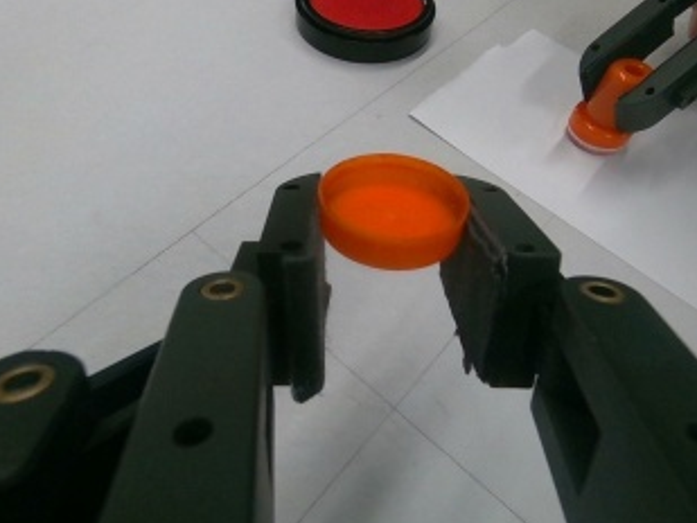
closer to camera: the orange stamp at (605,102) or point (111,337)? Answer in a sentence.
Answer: Of point (111,337) and the orange stamp at (605,102), the one nearer the lens is point (111,337).
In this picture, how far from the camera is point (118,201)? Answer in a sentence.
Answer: The distance between the lens and point (118,201) is 179 mm.
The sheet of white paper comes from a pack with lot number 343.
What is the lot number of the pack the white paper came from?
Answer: The white paper came from a pack with lot number 343.
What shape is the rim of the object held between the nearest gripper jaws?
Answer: Round
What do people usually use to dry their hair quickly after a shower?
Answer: A hair dryer
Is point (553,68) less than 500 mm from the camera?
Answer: Yes.
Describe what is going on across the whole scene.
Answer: Two dark grippers are at work over a light surface marked with thin lines. The nearer one holds a shallow orange cap, while the other, at the upper right, grips an orange stamp-like object over white paper. Part of a red and black round object shows at the top.
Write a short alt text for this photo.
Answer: Dark gripper jaws hold a small orange item above a pale surface.
